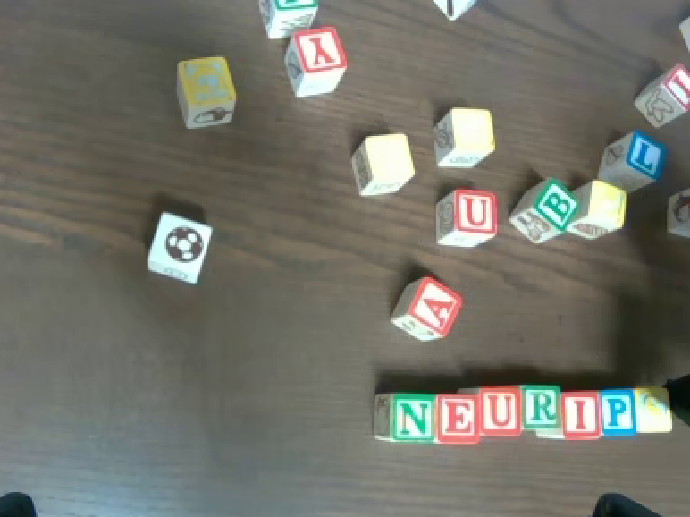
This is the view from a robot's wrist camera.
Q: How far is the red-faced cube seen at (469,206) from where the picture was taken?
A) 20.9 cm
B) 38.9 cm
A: B
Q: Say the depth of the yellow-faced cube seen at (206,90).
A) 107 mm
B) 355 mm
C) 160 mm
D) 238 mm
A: B
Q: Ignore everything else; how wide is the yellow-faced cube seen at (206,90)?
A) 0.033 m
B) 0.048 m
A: A
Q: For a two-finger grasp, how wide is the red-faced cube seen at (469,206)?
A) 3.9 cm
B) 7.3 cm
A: A
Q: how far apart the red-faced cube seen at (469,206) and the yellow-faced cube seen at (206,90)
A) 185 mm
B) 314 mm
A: A
